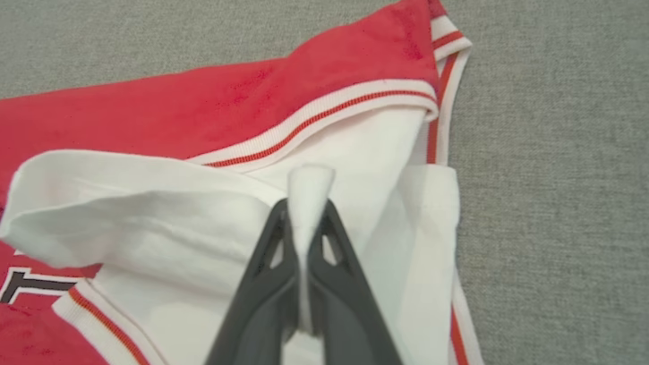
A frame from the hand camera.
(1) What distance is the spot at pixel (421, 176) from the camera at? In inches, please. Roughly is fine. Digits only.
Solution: 6
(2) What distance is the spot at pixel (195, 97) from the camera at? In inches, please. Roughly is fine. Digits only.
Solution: 8
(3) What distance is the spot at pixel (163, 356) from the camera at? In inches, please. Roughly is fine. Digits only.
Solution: 6
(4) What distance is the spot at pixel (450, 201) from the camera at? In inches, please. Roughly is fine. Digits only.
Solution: 6
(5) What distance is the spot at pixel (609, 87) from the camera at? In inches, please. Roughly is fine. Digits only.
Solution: 7
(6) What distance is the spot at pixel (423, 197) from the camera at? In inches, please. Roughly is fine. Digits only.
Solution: 6
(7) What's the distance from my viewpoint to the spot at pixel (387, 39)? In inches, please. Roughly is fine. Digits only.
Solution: 7
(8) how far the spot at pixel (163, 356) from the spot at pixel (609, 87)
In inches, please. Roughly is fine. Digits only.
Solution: 7
